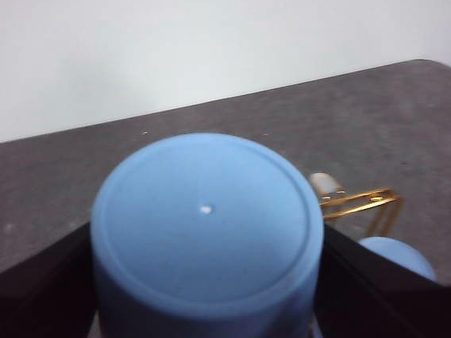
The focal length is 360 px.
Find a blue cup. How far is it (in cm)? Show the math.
Position in the image: (206, 222)
Edge pixels: (91, 235), (322, 235)
Size in pixels = 322 - 91 = 231 px
Real size ~ 5.5 cm
Depth = focal length * real size / size in pixels = 360 * 5.5 / 231 = 8.6 cm
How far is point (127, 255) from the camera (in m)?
0.08
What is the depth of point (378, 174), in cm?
57.4
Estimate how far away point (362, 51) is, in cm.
79.3
